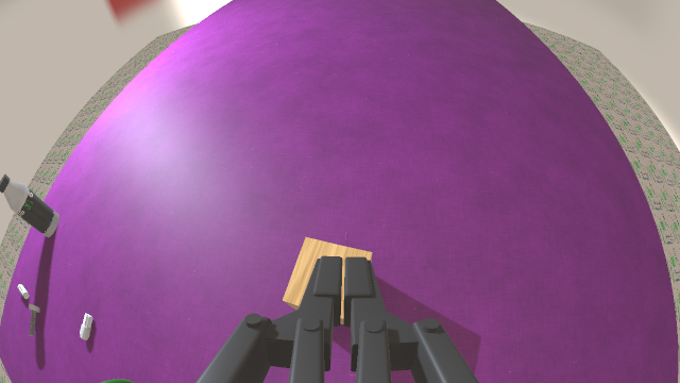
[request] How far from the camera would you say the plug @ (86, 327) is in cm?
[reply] Roughly 18.0 centimeters from the viewpoint.
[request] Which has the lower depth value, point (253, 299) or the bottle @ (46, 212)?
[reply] Going with point (253, 299).
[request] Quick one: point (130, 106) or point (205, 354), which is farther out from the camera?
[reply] The farther one is point (130, 106).
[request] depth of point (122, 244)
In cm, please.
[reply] That's 25.4 centimeters.
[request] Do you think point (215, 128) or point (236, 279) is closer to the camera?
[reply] It's point (236, 279).
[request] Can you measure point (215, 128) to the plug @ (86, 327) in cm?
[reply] Close to 33.2 centimeters.
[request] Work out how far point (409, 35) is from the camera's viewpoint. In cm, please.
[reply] Point (409, 35) sits about 48.9 centimeters away.
